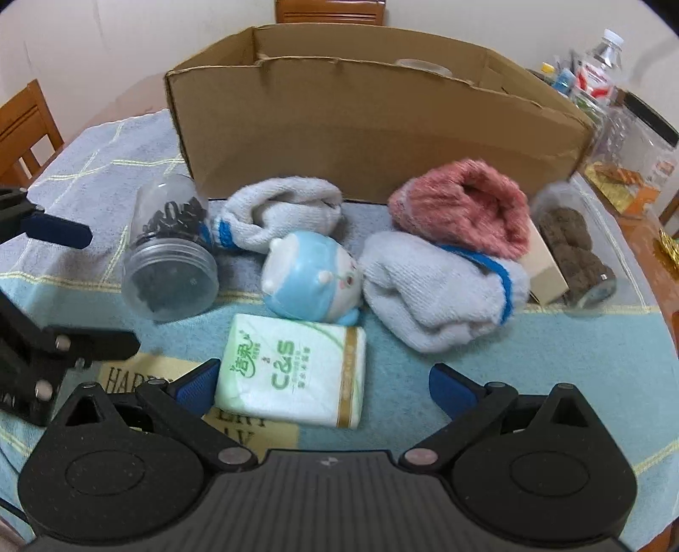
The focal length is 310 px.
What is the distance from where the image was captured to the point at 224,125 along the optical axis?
17.2cm

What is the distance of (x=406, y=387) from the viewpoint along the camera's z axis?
150mm

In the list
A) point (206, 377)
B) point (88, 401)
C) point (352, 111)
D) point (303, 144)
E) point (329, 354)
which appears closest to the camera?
point (88, 401)

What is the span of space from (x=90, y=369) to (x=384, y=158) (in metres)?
0.23

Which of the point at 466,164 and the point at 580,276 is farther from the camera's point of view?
the point at 580,276

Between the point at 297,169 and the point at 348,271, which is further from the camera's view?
the point at 297,169

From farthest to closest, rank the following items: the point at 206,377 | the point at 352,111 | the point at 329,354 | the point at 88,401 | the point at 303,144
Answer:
the point at 303,144, the point at 352,111, the point at 329,354, the point at 206,377, the point at 88,401

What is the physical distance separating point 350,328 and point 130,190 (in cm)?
24.4

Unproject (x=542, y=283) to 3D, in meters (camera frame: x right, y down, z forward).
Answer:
(0.128, -0.005, 0.157)

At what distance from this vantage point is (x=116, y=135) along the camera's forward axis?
0.32 metres

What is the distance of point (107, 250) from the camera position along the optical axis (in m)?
0.20

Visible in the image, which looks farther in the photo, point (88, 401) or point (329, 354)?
point (329, 354)

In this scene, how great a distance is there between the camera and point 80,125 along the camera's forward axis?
105.7cm

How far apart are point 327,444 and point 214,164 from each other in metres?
0.19

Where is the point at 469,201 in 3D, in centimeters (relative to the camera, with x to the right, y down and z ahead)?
(6.6, -4.2, 13.3)

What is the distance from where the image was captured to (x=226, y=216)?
154mm

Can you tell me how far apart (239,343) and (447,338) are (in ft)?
0.30

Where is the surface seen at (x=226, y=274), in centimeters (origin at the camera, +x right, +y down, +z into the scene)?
(-6.2, -1.1, 18.7)

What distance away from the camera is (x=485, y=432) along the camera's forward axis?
0.216ft

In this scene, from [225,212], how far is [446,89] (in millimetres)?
140

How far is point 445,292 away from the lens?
0.13 m

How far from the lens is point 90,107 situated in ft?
3.27

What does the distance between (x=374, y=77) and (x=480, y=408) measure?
162 millimetres
